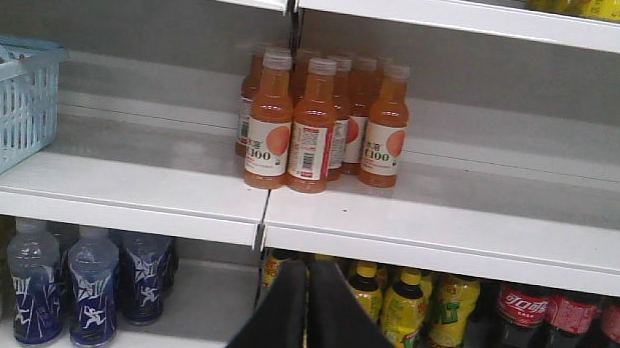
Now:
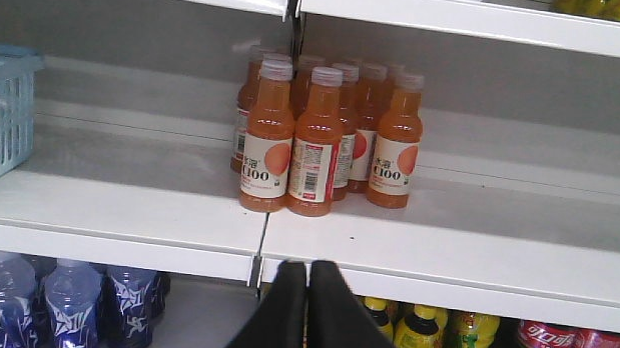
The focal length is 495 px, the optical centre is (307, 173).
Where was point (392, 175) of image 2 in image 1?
[381, 157]
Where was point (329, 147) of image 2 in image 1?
[324, 130]
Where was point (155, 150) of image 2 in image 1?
[165, 136]
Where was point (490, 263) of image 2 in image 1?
[467, 232]
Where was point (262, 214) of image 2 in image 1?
[265, 190]
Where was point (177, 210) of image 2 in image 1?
[188, 186]
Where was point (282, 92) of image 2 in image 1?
[282, 80]
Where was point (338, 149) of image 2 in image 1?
[332, 132]
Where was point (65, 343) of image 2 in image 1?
[86, 308]
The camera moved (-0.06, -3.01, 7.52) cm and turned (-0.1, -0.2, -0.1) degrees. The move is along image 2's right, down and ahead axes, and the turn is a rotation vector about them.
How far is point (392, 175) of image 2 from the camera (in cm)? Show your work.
In image 1: (381, 157)
Lens distortion: small
Without the rotation = (381, 157) rotated by (0.1, 0.2, 0.1) degrees = (383, 156)
Parallax in y = 156 - 175 = -19 px
Pixels from centre = 156 - 173 = -17 px
Depth = (focal length * move down - pixels from centre * move ahead) / parallax = (495 * (-3.01) - (-17) * 7.52) / (-19) = (-1489.95 - (-127.84)) / (-19) = -1362.11 / (-19) = 71.7 cm
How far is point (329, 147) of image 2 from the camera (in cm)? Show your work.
In image 1: (324, 130)
Lens distortion: small
Without the rotation = (324, 130) rotated by (0.1, 0.2, 0.1) degrees = (326, 129)
Parallax in y = 129 - 147 = -18 px
Pixels from centre = 129 - 173 = -44 px
Depth = (focal length * move down - pixels from centre * move ahead) / parallax = (495 * (-3.01) - (-44) * 7.52) / (-18) = (-1489.95 - (-330.88)) / (-18) = -1159.07 / (-18) = 64.4 cm
